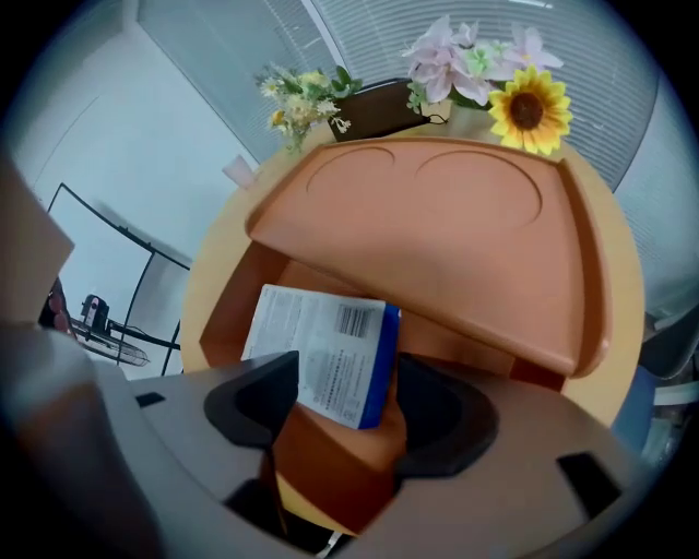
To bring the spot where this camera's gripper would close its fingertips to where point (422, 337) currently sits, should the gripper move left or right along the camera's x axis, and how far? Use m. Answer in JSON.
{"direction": "right", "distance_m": 0.062}

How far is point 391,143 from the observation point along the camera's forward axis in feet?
0.43

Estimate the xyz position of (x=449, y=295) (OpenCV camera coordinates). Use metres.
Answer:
(0.047, 0.009, 0.070)

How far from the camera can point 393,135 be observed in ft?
0.94

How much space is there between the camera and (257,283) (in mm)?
177

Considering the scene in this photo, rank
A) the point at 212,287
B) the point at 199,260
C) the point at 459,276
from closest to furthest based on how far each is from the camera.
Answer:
the point at 459,276
the point at 212,287
the point at 199,260

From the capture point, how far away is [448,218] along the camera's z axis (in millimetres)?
83

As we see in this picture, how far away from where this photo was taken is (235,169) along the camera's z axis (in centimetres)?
41.0

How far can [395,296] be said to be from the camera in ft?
0.27

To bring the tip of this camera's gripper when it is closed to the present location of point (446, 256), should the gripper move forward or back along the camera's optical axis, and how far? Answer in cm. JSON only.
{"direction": "back", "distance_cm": 3.0}

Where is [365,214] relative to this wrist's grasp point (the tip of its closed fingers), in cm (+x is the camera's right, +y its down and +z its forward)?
(1.8, -9.4, 0.0)

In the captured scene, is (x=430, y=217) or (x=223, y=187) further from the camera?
(x=223, y=187)

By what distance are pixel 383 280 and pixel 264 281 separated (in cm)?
15.5

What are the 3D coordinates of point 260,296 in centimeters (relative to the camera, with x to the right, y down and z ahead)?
(-9.7, 2.2, 16.8)

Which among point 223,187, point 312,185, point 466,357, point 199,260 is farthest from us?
point 223,187

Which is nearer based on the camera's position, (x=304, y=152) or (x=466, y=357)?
(x=466, y=357)

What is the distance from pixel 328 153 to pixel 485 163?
6.36 inches

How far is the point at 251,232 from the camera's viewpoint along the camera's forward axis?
0.494ft

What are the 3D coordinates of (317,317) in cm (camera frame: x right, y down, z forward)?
(-2.6, 3.3, 13.0)

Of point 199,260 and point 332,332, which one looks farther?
point 199,260

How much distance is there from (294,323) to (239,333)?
0.10m

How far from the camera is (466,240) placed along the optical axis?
0.245 feet

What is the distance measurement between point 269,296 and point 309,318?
0.197ft

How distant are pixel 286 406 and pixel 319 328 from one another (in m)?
0.06

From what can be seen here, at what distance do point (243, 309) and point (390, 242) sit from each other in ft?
0.57

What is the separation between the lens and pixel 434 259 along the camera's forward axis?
0.08 metres

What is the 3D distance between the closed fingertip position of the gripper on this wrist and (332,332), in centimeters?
1.8
